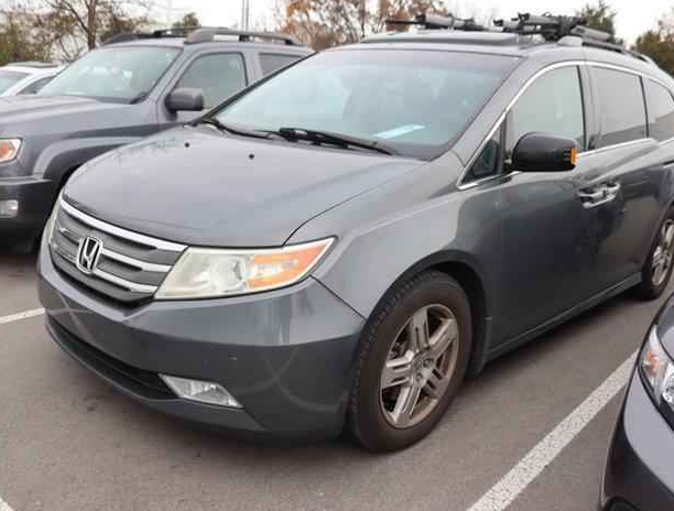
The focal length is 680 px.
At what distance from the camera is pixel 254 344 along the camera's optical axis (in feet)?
7.48

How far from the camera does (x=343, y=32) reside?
30.2 m

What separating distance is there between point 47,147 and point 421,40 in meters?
2.65

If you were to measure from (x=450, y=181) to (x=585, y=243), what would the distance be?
3.95ft

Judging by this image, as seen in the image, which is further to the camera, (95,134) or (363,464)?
(95,134)

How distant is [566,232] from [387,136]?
42.4 inches

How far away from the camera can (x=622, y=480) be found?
6.05ft

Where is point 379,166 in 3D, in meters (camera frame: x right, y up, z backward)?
(0.18, 0.37, -2.81)

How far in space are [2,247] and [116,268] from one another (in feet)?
11.7

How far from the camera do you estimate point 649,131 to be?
4.48 m

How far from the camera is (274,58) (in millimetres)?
6569

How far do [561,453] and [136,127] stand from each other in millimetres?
3825

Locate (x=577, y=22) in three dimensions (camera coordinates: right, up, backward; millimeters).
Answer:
(1515, 1466, -4248)

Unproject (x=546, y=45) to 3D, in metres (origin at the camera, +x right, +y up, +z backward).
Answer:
(1.14, 1.14, -3.66)

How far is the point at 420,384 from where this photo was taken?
9.30 ft

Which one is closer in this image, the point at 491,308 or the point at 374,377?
the point at 374,377

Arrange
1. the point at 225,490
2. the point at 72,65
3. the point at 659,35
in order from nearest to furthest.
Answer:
the point at 225,490 < the point at 72,65 < the point at 659,35

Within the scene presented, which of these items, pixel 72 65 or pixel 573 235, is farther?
pixel 72 65

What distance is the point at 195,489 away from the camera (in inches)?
99.5

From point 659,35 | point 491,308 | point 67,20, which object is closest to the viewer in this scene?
point 491,308

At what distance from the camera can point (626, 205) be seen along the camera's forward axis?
13.1 feet

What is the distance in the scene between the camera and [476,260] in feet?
9.43

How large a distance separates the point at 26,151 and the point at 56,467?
270 centimetres
